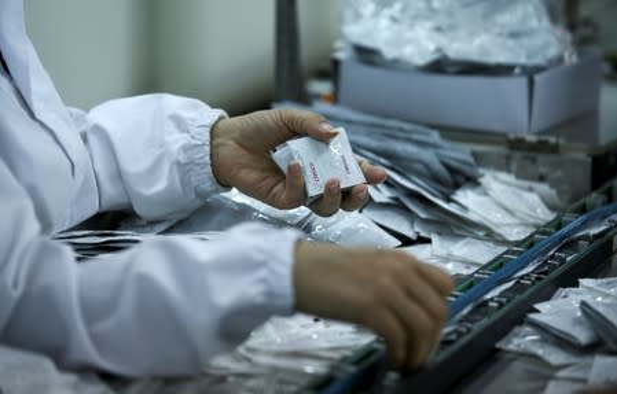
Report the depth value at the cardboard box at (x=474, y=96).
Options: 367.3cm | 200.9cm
200.9cm
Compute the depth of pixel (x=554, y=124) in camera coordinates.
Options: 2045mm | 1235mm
2045mm
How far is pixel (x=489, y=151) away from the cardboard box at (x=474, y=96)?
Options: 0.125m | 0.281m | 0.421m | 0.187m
0.125m
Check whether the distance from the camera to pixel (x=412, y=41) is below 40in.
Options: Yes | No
No
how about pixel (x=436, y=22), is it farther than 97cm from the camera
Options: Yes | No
Yes
